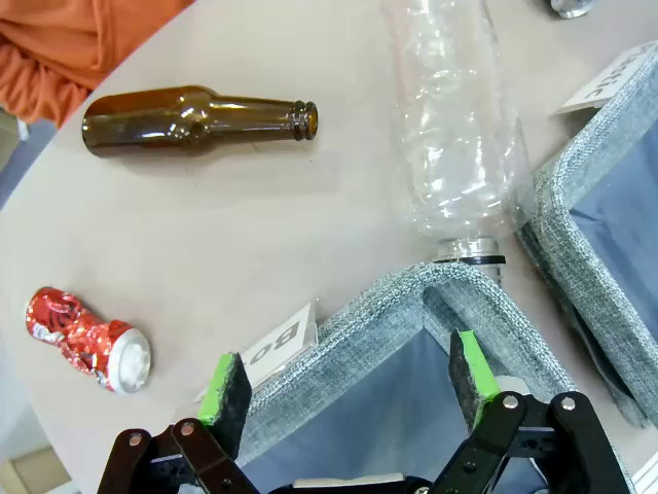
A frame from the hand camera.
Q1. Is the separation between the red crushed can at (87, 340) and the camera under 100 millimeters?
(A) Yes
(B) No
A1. (B)

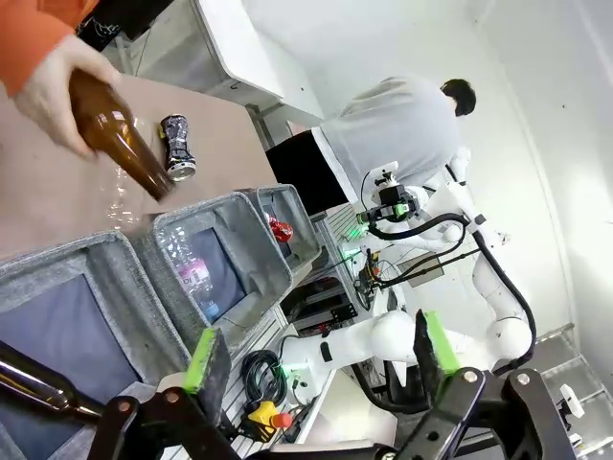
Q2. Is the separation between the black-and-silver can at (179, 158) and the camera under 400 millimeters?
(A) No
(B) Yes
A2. (A)

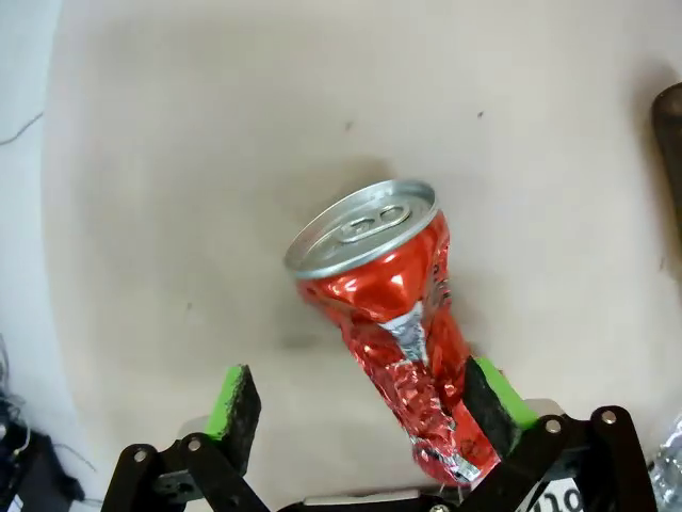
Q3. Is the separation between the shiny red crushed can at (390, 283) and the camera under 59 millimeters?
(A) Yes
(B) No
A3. (B)

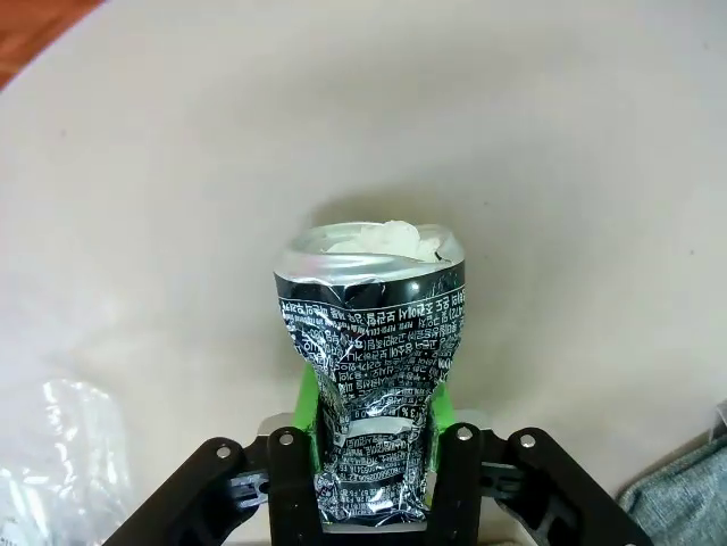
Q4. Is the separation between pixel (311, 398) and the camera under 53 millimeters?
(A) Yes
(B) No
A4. (B)

